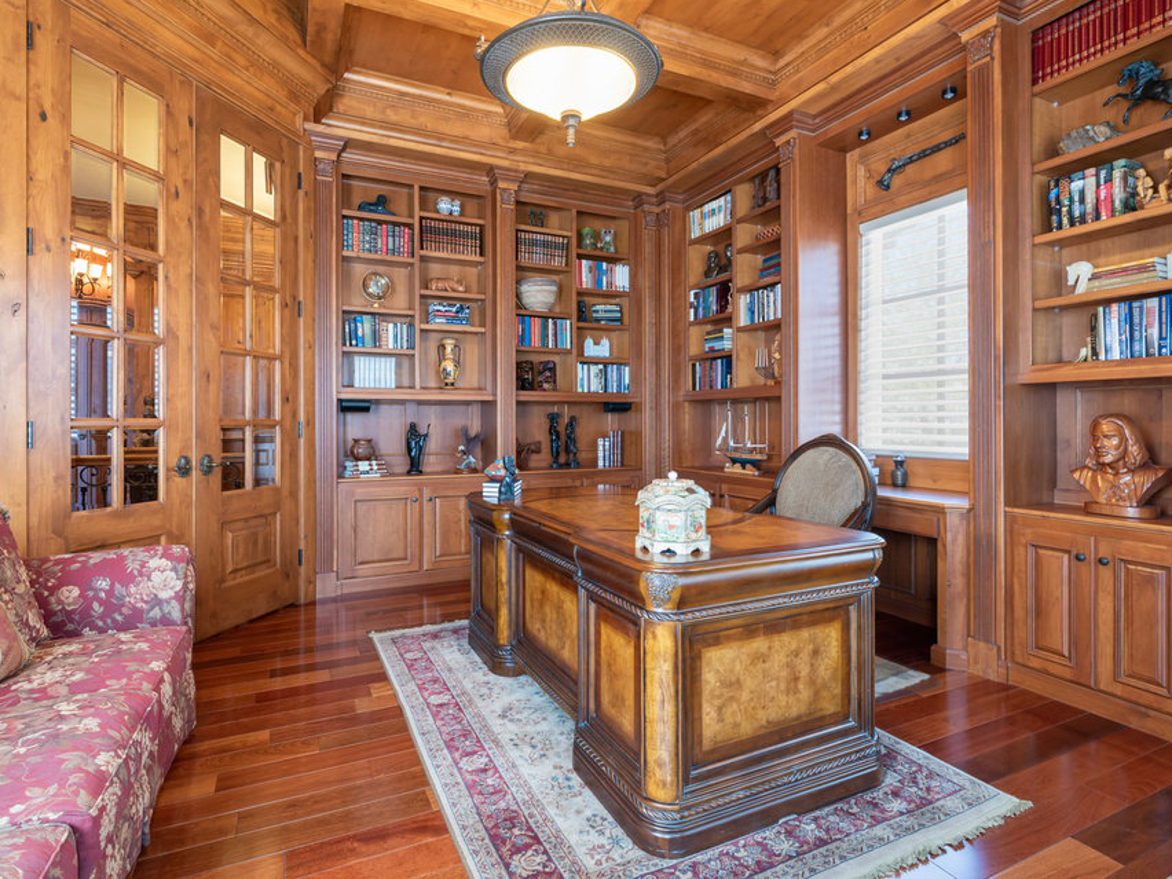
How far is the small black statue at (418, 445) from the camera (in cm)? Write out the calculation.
Edges: (416, 424), (407, 473)
Actual span ≈ 36.4 cm
Span in pixels = √((416 − 407)² + (473 − 424)²) = 50 px
Focal length ≈ 640 px
Depth = focal length × actual span / span in pixels = 640 × 36.4 / 50 = 465.9 cm
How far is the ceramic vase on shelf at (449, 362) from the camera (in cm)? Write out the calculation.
Edges: (449, 337), (449, 387)
Actual span ≈ 37.9 cm
Span in pixels = 387 − 337 = 50 px
Depth = focal length × actual span / span in pixels = 640 × 37.9 / 50 = 485.1 cm
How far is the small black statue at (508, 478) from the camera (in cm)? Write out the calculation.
Edges: (509, 454), (505, 500)
Actual span ≈ 21.0 cm
Span in pixels = √((509 − 505)² + (500 − 454)²) = 46 px
Depth = focal length × actual span / span in pixels = 640 × 21.0 / 46 = 292.2 cm
